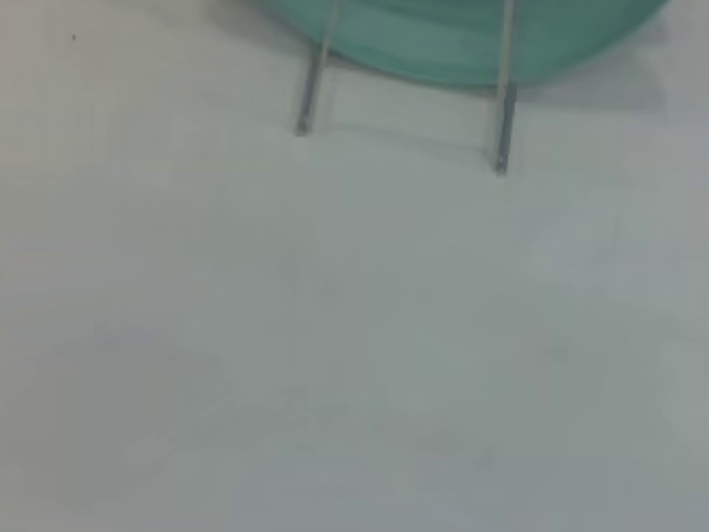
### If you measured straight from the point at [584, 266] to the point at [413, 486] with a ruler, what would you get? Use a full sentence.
Measured point to point, the point at [584, 266] and the point at [413, 486] are 4.9 inches apart.

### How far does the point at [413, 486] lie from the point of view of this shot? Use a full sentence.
The estimated depth of the point at [413, 486] from the camera is 18.3 inches.

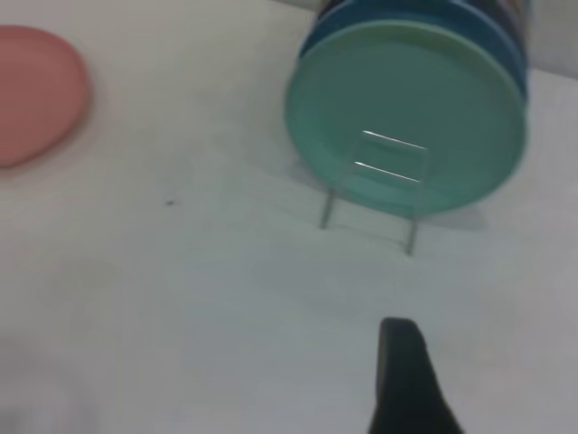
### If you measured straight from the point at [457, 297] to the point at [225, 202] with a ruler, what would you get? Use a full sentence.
Measured point to point, the point at [457, 297] and the point at [225, 202] are 9.3 inches apart.

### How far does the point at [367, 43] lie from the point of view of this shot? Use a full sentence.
The estimated depth of the point at [367, 43] from the camera is 16.3 inches.

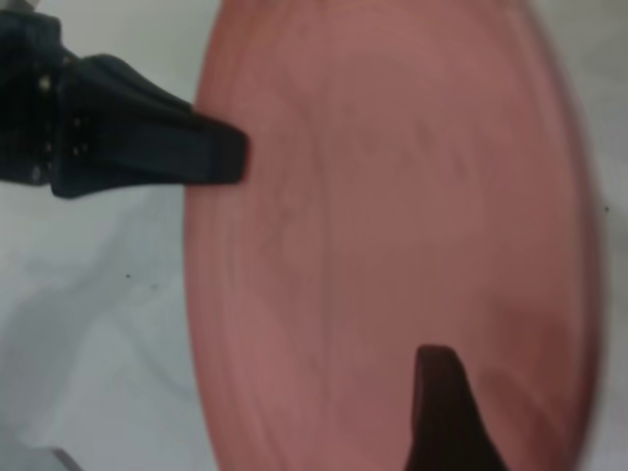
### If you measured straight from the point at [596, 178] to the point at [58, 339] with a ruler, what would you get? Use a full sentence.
Measured point to point, the point at [596, 178] and the point at [58, 339] are 17.2 inches apart.

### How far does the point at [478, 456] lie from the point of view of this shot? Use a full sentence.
The estimated depth of the point at [478, 456] from the camera is 3.4 inches.

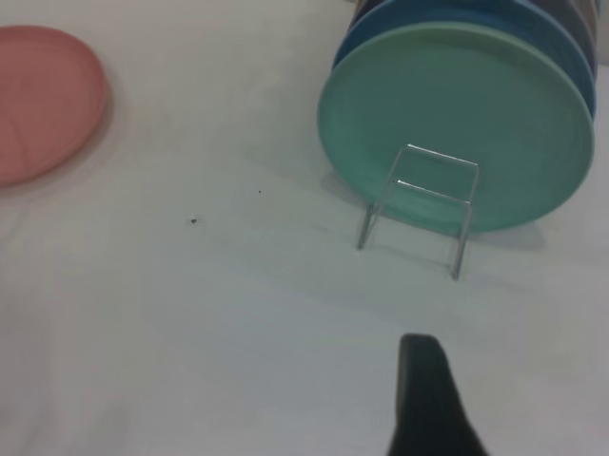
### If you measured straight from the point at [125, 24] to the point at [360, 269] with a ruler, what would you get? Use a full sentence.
Measured point to point, the point at [125, 24] and the point at [360, 269] are 15.6 inches apart.

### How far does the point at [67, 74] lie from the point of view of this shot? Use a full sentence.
The estimated depth of the point at [67, 74] from the camera is 23.9 inches.

